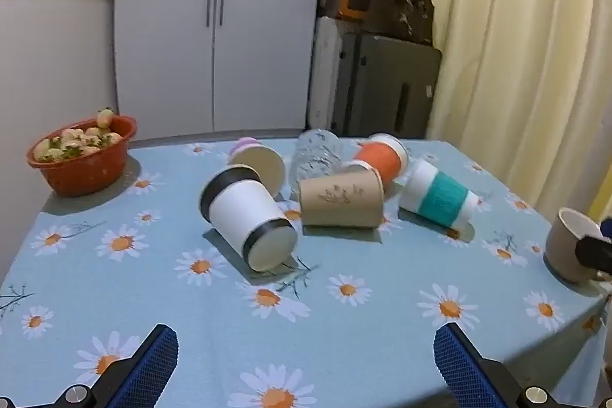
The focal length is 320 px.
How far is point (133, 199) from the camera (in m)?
0.385
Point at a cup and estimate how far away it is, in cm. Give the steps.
Location: (235, 203)
Edge pixels: (216, 174), (278, 265)
Size in the image = sqrt((278 - 216)**2 + (265 - 174)**2) = 110 px
Physical size ~ 10.9 cm
Depth = focal length * physical size / size in the image = 320 * 10.9 / 110 = 31.7 cm
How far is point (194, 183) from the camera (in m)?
0.427
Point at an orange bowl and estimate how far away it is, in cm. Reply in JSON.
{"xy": [87, 175], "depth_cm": 35.4}
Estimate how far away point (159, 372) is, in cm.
9.0
